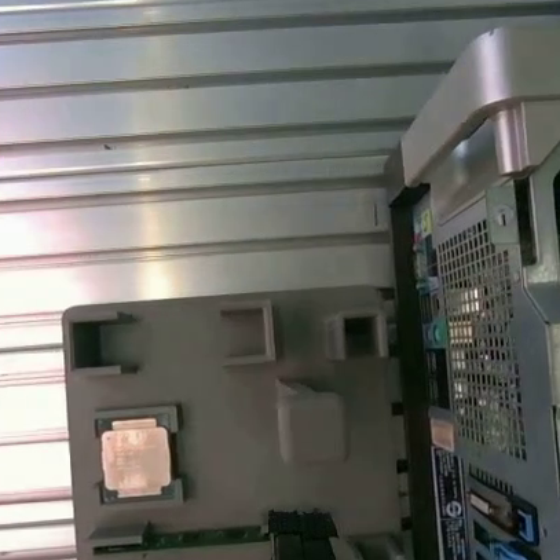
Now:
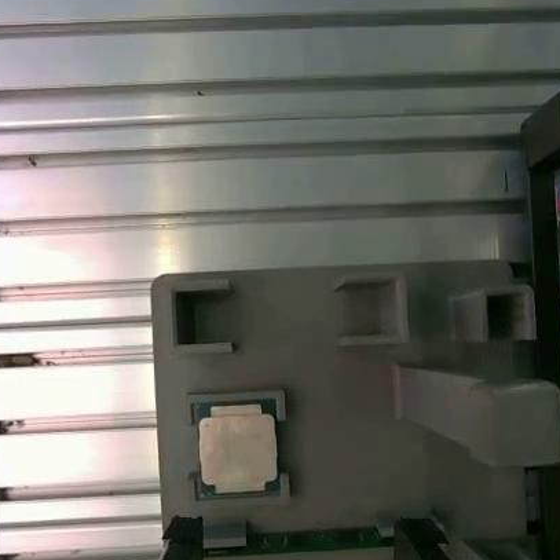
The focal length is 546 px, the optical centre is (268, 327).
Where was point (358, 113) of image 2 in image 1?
[244, 160]
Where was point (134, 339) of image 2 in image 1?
[50, 363]
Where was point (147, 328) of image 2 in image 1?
[60, 353]
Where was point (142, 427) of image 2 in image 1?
[58, 441]
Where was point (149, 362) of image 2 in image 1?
[62, 384]
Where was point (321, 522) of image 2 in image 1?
[216, 522]
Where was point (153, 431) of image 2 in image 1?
[66, 444]
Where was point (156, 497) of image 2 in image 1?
[71, 503]
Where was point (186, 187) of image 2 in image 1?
[95, 229]
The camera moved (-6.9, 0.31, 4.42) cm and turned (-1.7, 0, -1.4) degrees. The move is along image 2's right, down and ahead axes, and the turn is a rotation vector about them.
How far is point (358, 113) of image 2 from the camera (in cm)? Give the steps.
Match in image 1: (244, 160)
Lens distortion: small
Without the rotation = (244, 160) rotated by (1.7, 0, 1.4) degrees = (248, 142)
Disparity in x = 248 - 358 = -110 px
Pixels from centre = 248 - 268 = -20 px
Depth = (focal length · move right - pixels from centre · move ahead) / disparity = (546 · (-6.9) - (-20) · 4.42) / (-110) = (-3767.4 - (-88.4)) / (-110) = -3679 / (-110) = 33.4 cm
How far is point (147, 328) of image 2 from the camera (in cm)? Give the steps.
Match in image 1: (60, 353)
Lens distortion: small
Without the rotation = (60, 353) rotated by (1.7, 0, 1.4) degrees = (60, 332)
Disparity in x = 60 - 147 = -87 px
Pixels from centre = 60 - 268 = -208 px
Depth = (focal length · move right - pixels from centre · move ahead) / disparity = (546 · (-6.9) - (-208) · 4.42) / (-87) = (-3767.4 - (-919.36)) / (-87) = -2848.04 / (-87) = 32.7 cm
